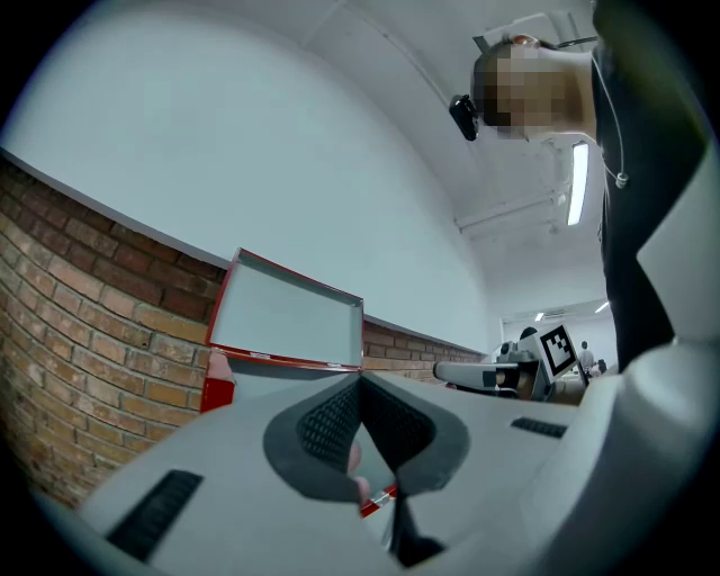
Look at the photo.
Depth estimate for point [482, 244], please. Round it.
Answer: Somewhere near 2.41 metres.
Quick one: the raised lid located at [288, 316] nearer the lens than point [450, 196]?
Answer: Yes.
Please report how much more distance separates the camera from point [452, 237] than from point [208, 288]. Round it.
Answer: 1.16 metres, approximately.
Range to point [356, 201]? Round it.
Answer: About 0.61 metres from the camera.
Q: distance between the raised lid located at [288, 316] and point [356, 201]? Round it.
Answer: That's roughly 0.49 metres.
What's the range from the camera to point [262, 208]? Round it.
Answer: Approximately 0.37 metres.
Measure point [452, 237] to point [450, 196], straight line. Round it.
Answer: Just about 0.72 metres.
